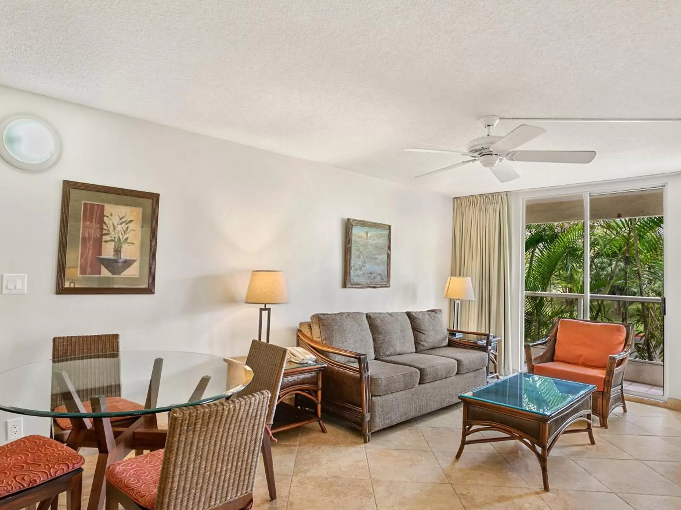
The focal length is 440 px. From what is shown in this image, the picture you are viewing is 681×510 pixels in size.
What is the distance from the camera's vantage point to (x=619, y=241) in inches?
200

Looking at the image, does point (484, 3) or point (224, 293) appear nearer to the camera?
point (484, 3)

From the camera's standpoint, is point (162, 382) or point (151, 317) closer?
point (162, 382)

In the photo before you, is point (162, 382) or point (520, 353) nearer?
point (162, 382)

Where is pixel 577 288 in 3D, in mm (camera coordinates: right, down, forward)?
(2752, 396, 5319)

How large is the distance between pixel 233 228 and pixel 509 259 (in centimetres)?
358

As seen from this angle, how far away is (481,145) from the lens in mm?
3006

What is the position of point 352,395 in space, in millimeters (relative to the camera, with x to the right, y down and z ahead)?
(87, 1111, 3456)

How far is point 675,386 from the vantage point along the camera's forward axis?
4.57m

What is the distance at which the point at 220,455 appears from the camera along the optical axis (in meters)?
1.51

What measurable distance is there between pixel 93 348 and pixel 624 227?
17.6 feet

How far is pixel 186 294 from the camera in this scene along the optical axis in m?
3.39

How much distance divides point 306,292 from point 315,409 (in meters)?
1.10

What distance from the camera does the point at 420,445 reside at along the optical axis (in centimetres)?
330

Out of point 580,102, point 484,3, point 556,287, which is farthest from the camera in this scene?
point 556,287

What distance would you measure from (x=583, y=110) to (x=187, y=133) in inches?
111

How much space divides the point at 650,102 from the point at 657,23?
3.26ft

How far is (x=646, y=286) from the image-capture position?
4892mm

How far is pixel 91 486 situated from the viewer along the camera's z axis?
201 cm

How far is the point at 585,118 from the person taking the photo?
3.10m

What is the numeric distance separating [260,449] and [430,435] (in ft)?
7.06

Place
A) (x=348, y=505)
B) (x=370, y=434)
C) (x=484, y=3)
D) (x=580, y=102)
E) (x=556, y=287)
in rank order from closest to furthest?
(x=484, y=3) < (x=348, y=505) < (x=580, y=102) < (x=370, y=434) < (x=556, y=287)

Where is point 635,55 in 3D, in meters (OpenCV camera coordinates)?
(1.42, -0.97, 2.24)
